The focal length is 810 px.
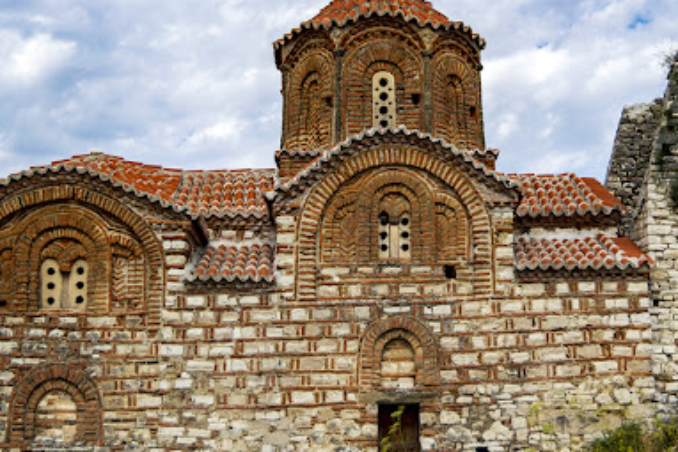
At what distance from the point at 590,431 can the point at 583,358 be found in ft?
3.20

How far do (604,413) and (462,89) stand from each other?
19.5ft

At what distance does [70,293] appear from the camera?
37.4 feet

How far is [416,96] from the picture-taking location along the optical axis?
13.4 m

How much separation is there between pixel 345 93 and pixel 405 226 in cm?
291

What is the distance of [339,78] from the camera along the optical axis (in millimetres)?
13513

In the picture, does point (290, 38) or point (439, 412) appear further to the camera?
point (290, 38)

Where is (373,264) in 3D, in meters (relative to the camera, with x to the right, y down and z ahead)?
(0.49, 0.55, 11.37)

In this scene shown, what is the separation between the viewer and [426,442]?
35.1ft

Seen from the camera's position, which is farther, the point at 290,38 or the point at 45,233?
the point at 290,38

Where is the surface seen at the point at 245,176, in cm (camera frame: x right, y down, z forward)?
(-158, -84, 1370)

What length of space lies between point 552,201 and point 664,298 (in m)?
2.17

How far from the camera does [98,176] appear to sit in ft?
37.2

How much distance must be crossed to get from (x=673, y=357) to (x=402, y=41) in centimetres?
653

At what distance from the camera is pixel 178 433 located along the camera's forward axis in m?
10.8

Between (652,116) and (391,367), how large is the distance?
731 centimetres

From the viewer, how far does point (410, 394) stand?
35.6 ft

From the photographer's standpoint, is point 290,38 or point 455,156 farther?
point 290,38

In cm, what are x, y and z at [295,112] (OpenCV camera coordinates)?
(-75, -196, 1404)

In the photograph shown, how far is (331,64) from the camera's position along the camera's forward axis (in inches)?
538

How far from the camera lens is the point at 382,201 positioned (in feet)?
38.3
